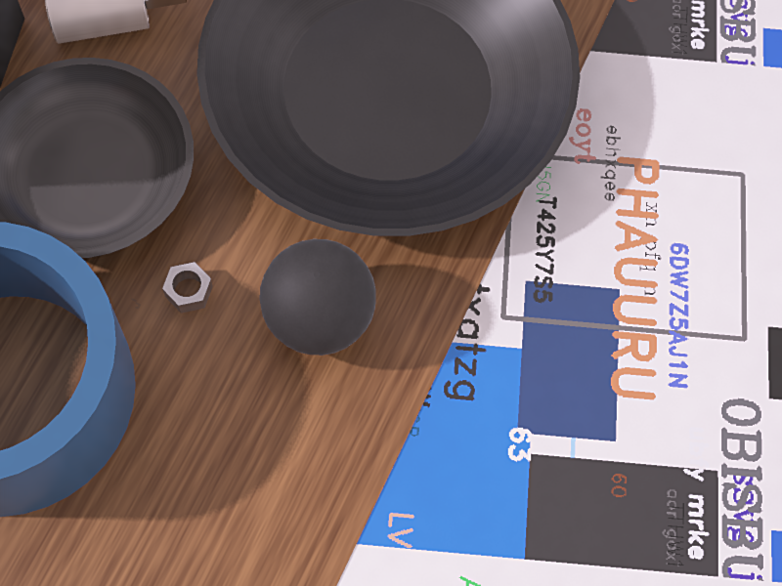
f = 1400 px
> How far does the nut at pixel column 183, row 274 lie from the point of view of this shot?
~0.536 metres
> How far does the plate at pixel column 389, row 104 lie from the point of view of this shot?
~0.567 metres
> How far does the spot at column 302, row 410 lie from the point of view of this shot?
~0.522 metres
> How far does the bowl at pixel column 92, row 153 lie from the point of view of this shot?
~0.555 metres
